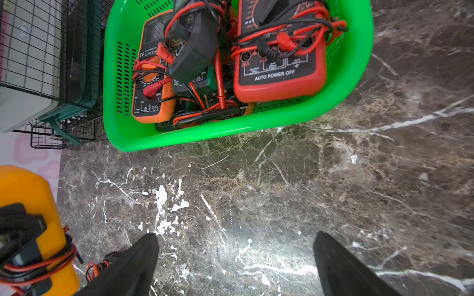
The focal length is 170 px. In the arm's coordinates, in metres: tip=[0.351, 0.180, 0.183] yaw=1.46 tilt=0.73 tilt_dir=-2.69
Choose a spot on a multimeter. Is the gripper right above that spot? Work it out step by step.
Multimeter: at (267, 79)
Spot straight below the gripper: (284, 200)
Error right in the image: about 0.007 m (as if seen from straight overhead; perspective puts the point's pixel left of the landing spot)
Error up in the image: about 0.118 m
Image right, in the arm's axes = (cos(yaw), sin(yaw)) = (cos(1.46), sin(1.46)) = (0.111, 0.994)
Image up, in the arm's axes = (-sin(yaw), cos(yaw)) = (-0.994, 0.111)
Move = error right * image right + error up * image up = 0.007 * (0.111, 0.994) + 0.118 * (-0.994, 0.111) = (-0.117, 0.020) m
Goal = tip + move = (0.351, 0.180) + (-0.117, 0.020) = (0.234, 0.200) m
Distance to move = sqrt((-0.117)^2 + 0.020^2) = 0.119 m
Lined up (within 0.02 m)? 0.119 >= 0.02, so no
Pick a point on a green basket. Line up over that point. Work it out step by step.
Green basket: at (120, 45)
Spot straight below the gripper: (284, 200)
Error right in the image: about -0.274 m
Error up in the image: about 0.255 m
Image right, in the arm's axes = (cos(yaw), sin(yaw)) = (cos(1.46), sin(1.46)) = (0.111, 0.994)
Image up, in the arm's axes = (-sin(yaw), cos(yaw)) = (-0.994, 0.111)
Move = error right * image right + error up * image up = -0.274 * (0.111, 0.994) + 0.255 * (-0.994, 0.111) = (-0.284, -0.244) m
Goal = tip + move = (0.351, 0.180) + (-0.284, -0.244) = (0.067, -0.064) m
Distance to move = sqrt((-0.284)^2 + (-0.244)^2) = 0.374 m
Lined up before the move (within 0.02 m)? 0.374 >= 0.02, so no
